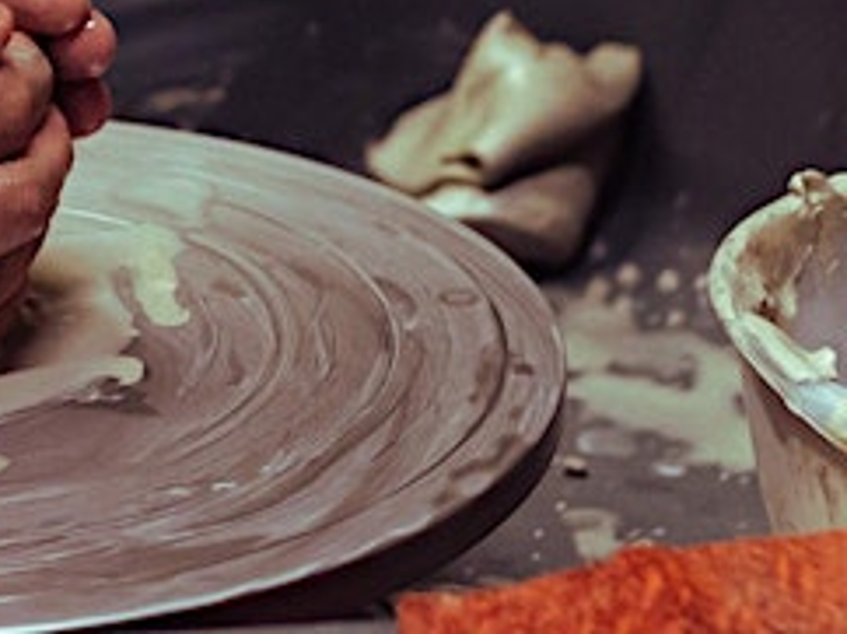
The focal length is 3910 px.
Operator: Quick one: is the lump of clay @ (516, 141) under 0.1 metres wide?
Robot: Yes
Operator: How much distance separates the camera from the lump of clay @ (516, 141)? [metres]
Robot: 1.061
